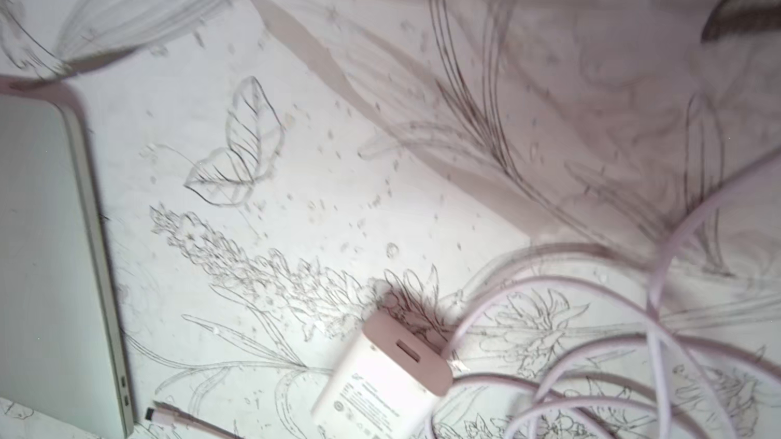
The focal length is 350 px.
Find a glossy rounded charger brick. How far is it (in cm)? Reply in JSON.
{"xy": [377, 390], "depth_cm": 15.5}
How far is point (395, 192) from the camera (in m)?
0.154
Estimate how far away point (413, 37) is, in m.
0.133
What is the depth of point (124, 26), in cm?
16.3
